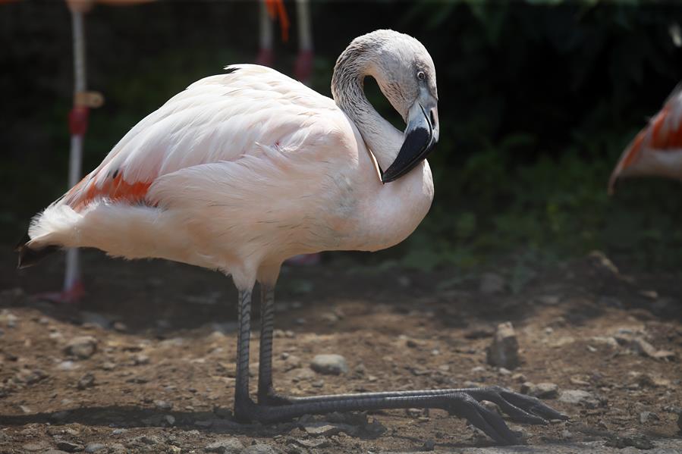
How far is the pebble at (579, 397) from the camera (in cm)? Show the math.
Edges: (559, 394), (599, 402)
Real span: about 17.0 cm
Apparent span = sqrt((599 - 559)^2 + (402 - 394)^2) = 41 px
Focal length: about 1780 px
Distance = focal length * real span / apparent span = 1780 * 17.0 / 41 = 738.0 cm
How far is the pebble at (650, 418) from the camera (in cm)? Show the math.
Edges: (638, 419), (659, 416)
Real span: about 8.0 cm
Apparent span = sqrt((659 - 638)^2 + (419 - 416)^2) = 21 px
Distance = focal length * real span / apparent span = 1780 * 8.0 / 21 = 678.1 cm
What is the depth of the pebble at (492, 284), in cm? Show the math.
Edges: (479, 283), (506, 283)
Real span: about 15.0 cm
Apparent span = 506 - 479 = 27 px
Distance = focal length * real span / apparent span = 1780 * 15.0 / 27 = 988.9 cm
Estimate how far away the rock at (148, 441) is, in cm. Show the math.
Edges: (137, 440), (159, 441)
Real span: about 8.1 cm
Apparent span = sqrt((159 - 137)^2 + (441 - 440)^2) = 22 px
Distance = focal length * real span / apparent span = 1780 * 8.1 / 22 = 655.4 cm
